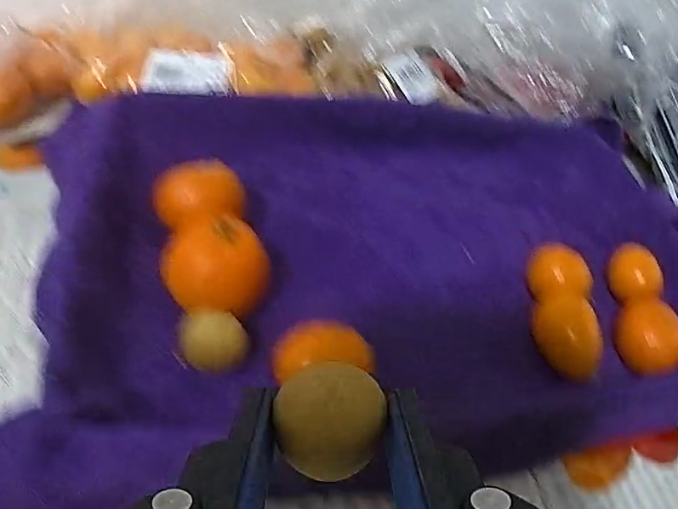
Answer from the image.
<question>Would a person carrying the small tan fruit at <213, 341> over to the round tan-brown fruit at <331, 422> have to move it toward the right or the left side of the photo?</question>
<answer>right</answer>
<question>The gripper's maximum opening is 1cm. Is the small tan fruit at <213, 341> too wide to go between the fingers? (yes/no)</question>
<answer>Yes</answer>
<question>From the camera's viewpoint, does the round tan-brown fruit at <331, 422> sit closer or farther than the small tan fruit at <213, 341>?</question>
<answer>closer</answer>
